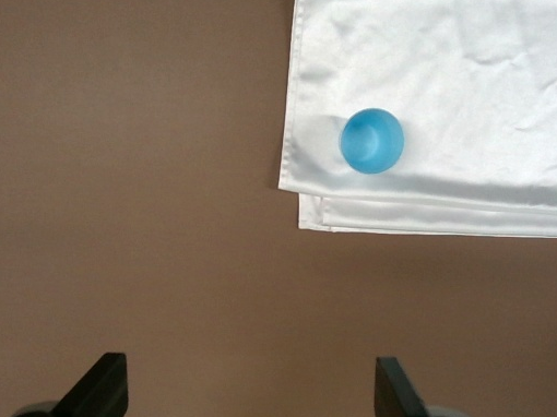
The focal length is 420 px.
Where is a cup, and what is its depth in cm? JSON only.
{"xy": [371, 141], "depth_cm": 48.4}
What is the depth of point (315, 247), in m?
0.596
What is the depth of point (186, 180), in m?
0.583
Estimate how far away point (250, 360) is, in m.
0.626
